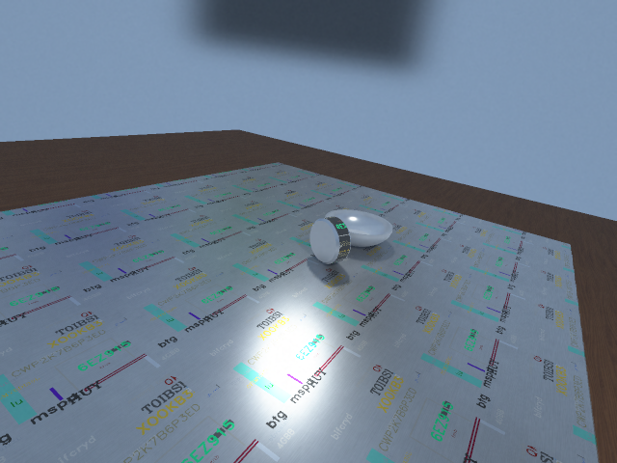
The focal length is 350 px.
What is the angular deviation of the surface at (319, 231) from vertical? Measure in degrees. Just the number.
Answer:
0
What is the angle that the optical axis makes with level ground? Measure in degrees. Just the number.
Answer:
23
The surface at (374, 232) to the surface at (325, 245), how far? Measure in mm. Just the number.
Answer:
204
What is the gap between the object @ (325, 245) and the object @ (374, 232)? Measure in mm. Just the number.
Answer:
36
